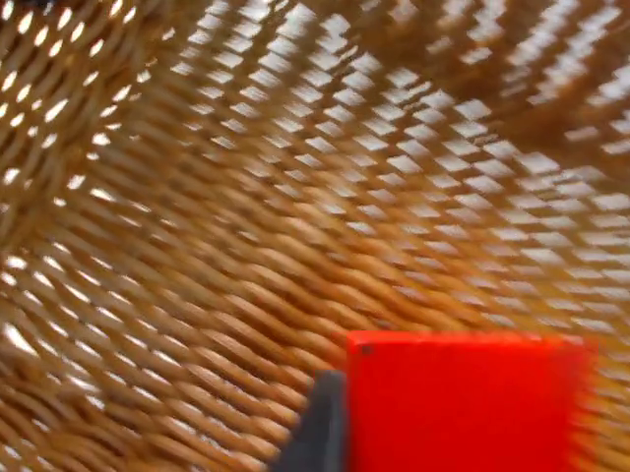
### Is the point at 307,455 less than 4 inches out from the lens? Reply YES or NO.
YES

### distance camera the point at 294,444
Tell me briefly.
The estimated depth of the point at 294,444 from the camera is 87 millimeters.

